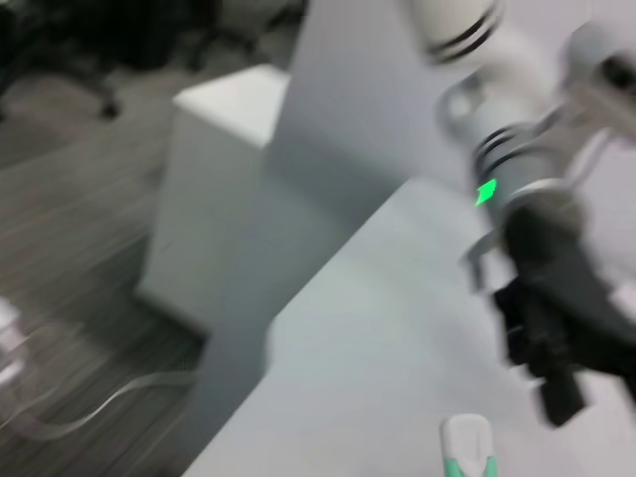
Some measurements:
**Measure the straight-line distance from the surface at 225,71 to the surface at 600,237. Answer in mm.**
Approximately 2598 millimetres.

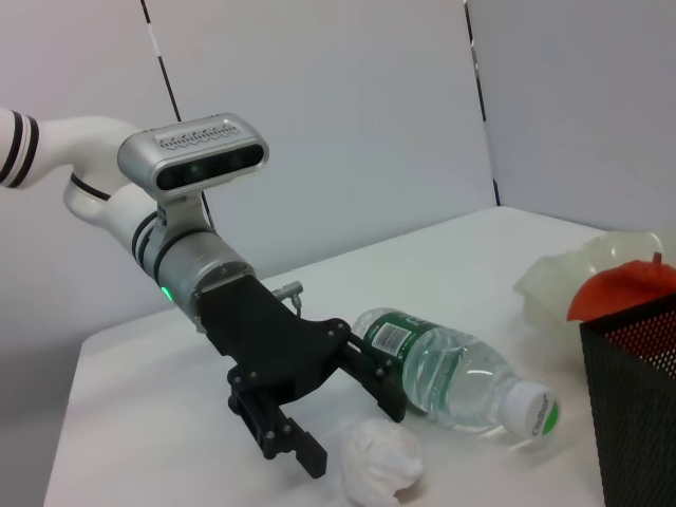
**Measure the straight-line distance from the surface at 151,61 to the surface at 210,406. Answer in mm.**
Approximately 448 millimetres.

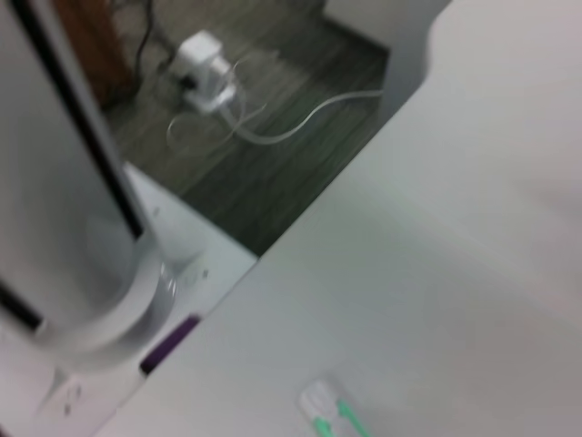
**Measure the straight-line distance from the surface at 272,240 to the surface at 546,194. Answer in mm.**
Approximately 882 millimetres.

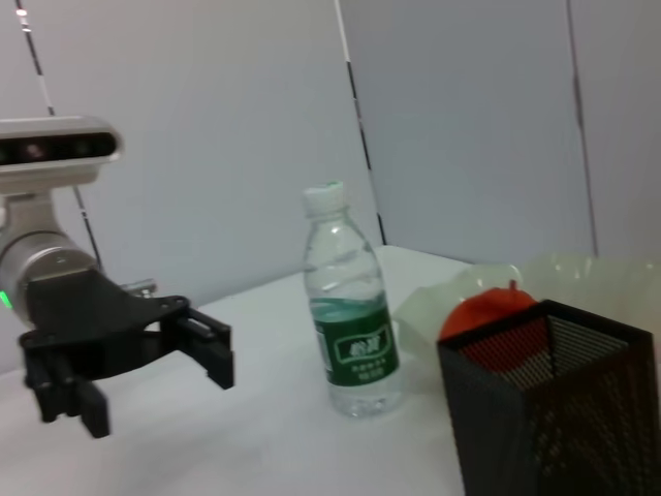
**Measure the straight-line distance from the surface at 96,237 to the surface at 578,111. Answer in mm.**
Approximately 597 millimetres.

